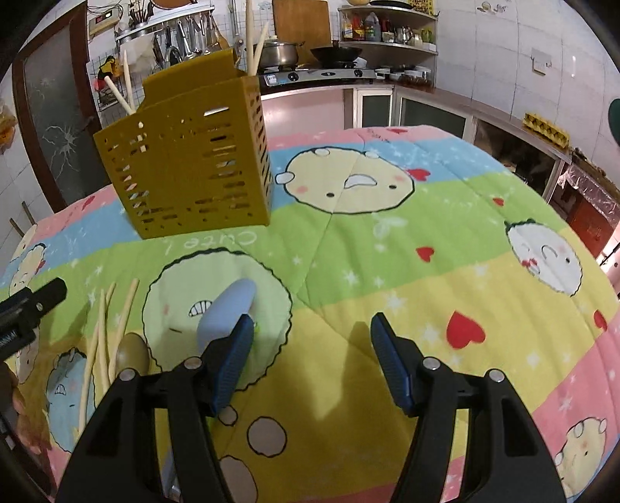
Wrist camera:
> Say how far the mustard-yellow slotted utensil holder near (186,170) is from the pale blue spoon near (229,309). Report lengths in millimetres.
~122 millimetres
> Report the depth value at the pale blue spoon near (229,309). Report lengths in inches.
Depth: 5.2 inches.
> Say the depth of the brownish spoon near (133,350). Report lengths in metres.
Close to 0.117 metres.
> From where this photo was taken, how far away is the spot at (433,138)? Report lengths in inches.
Roughly 12.6 inches from the viewpoint.
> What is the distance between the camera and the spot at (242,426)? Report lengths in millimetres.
The depth is 98 millimetres.
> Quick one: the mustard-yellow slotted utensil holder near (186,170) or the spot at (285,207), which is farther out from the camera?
The spot at (285,207), by depth.
